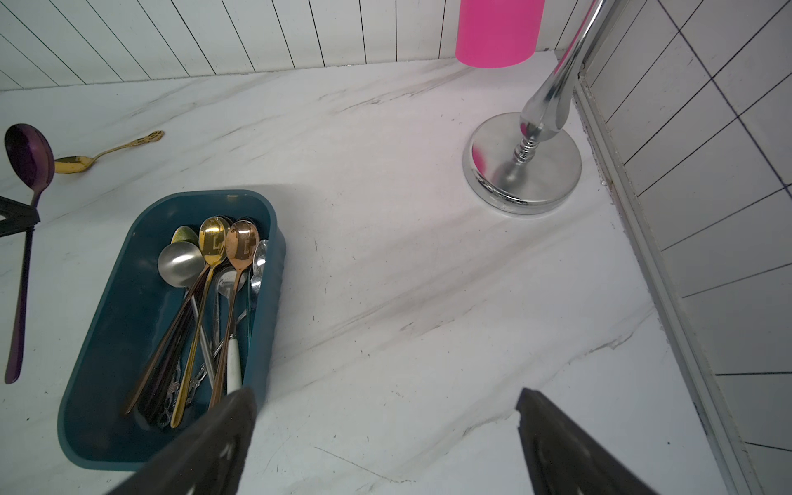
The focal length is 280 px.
Suppose the lens faces south horizontally: is the long thin gold spoon at (x=213, y=234) more to the east or west of the image centre?
east
Is the pixel column number of the dark teal storage box at (x=103, y=439) higher than that of the image's centre column?
no
